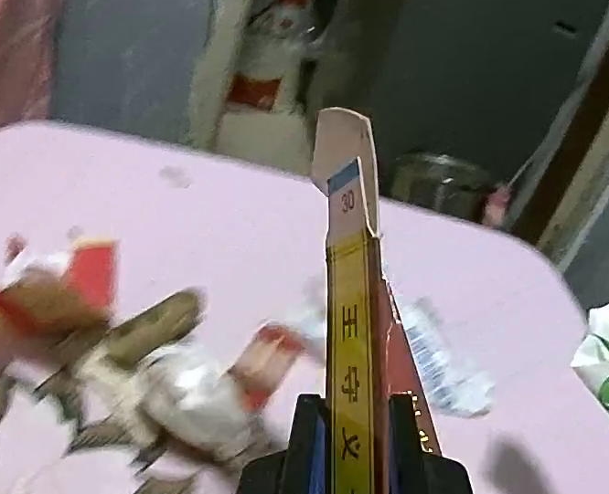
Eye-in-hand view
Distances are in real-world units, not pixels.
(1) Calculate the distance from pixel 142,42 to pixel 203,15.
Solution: 93 millimeters
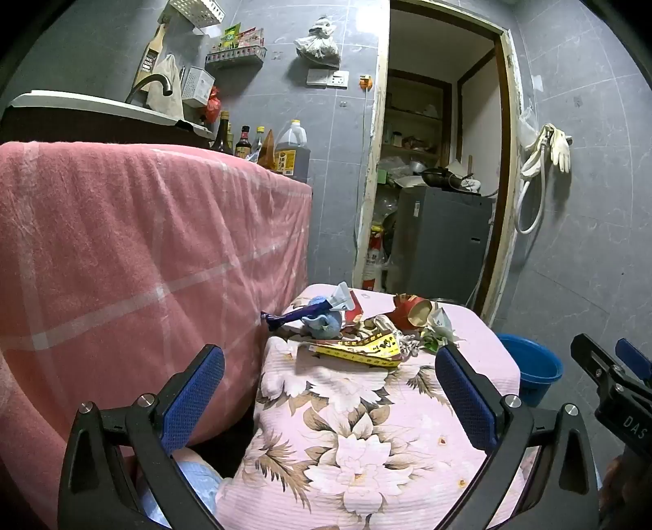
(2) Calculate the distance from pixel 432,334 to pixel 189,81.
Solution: 1116 millimeters
